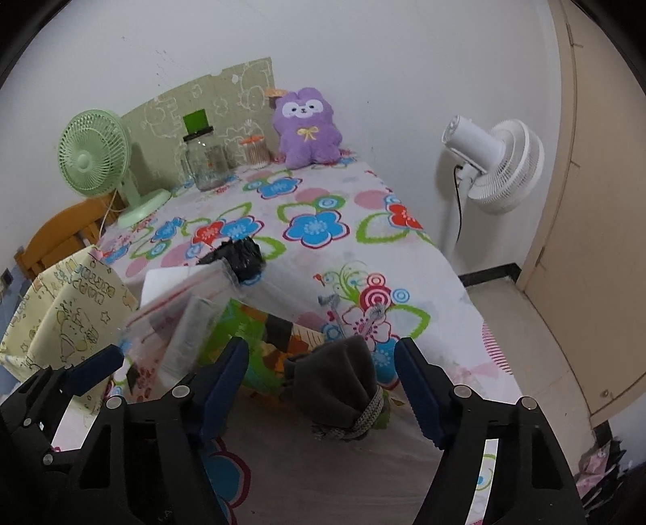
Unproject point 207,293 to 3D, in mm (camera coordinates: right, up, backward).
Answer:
(-78, -11, -160)

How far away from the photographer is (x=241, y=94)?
48.3 centimetres

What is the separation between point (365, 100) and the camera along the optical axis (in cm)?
52.9

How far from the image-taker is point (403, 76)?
48.1cm

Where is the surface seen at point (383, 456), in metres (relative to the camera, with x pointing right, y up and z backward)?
(0.038, -0.108, -0.118)

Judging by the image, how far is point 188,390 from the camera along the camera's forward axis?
69mm

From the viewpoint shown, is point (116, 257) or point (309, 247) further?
point (116, 257)

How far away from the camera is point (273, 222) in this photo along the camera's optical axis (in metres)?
0.334

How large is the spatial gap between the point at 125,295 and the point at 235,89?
1.806 ft

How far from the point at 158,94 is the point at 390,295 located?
736mm

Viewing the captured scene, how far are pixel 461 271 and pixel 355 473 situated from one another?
3.624 ft

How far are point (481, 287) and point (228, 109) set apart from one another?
4.288 ft

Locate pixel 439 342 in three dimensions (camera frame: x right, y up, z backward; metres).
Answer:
(0.090, -0.050, -0.170)

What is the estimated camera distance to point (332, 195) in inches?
14.60

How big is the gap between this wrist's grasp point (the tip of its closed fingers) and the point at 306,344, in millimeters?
34

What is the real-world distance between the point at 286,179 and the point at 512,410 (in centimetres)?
48.2

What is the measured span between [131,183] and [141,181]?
13.1 centimetres

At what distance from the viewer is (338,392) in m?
0.112

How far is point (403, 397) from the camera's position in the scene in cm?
14.5

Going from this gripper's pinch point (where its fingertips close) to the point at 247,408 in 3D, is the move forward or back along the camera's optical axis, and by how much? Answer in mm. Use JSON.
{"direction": "forward", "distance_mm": 24}

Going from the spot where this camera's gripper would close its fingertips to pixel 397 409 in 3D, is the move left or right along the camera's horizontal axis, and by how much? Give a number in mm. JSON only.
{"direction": "right", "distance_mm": 48}

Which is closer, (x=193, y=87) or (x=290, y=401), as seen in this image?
(x=290, y=401)

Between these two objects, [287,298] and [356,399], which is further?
[287,298]

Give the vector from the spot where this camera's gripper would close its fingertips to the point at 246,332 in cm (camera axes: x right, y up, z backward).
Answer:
(-4.8, 0.1, -1.9)

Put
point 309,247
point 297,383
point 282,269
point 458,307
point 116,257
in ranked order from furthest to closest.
point 116,257 > point 309,247 > point 282,269 > point 458,307 > point 297,383

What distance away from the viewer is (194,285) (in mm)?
158

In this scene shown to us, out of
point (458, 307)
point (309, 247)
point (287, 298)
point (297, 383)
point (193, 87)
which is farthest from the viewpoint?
point (193, 87)
